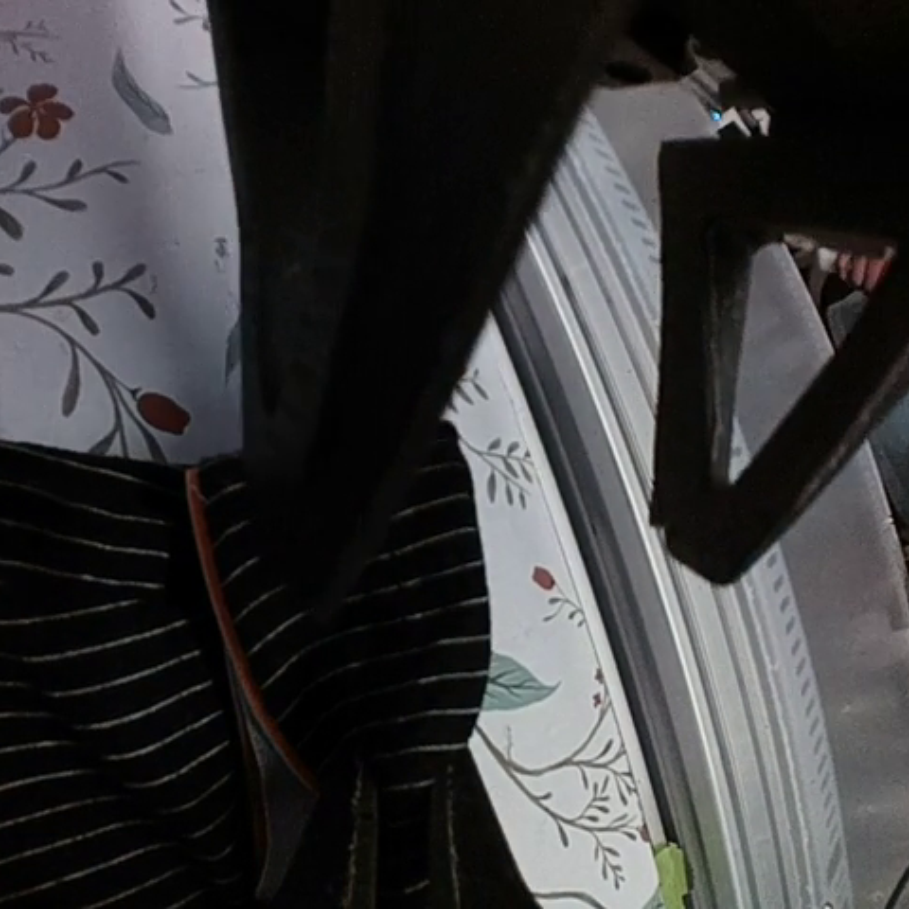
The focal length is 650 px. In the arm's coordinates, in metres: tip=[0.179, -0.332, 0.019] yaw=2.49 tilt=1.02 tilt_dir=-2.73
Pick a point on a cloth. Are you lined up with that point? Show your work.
Cloth: pixel (17, 714)
Going straight down, the gripper lands at: (326, 760)
Gap right in the picture ≈ -0.057 m
Gap up in the picture ≈ 0.006 m
Picture right, in the arm's axes = (cos(yaw), sin(yaw)) = (cos(2.49), sin(2.49)) = (-0.795, 0.606)
Picture up, in the arm's axes = (-sin(yaw), cos(yaw)) = (-0.606, -0.795)
Move = gap right × picture right + gap up × picture up = -0.057 × (-0.795, 0.606) + 0.006 × (-0.606, -0.795) = (0.042, -0.039) m
Target = tip + move = (0.179, -0.332) + (0.042, -0.039) = (0.221, -0.371) m
Distance to move = √(0.042² + (-0.039)²) = 0.057 m
Lined up (within 0.02 m)? 0.057 ≥ 0.02, so no
